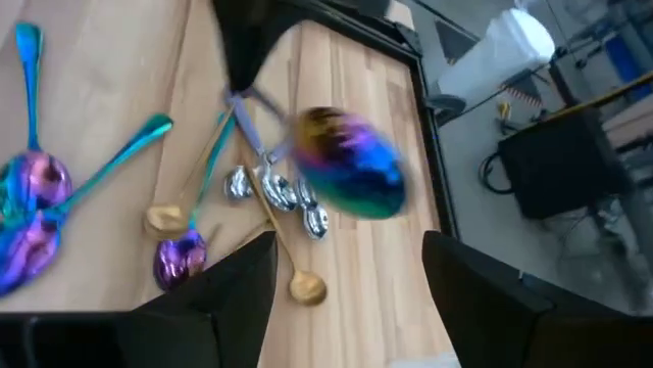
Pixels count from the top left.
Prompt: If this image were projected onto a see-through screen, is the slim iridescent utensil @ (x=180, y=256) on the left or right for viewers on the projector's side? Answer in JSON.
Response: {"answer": "left"}

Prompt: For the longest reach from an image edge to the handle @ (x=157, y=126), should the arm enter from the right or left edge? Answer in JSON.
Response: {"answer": "right"}

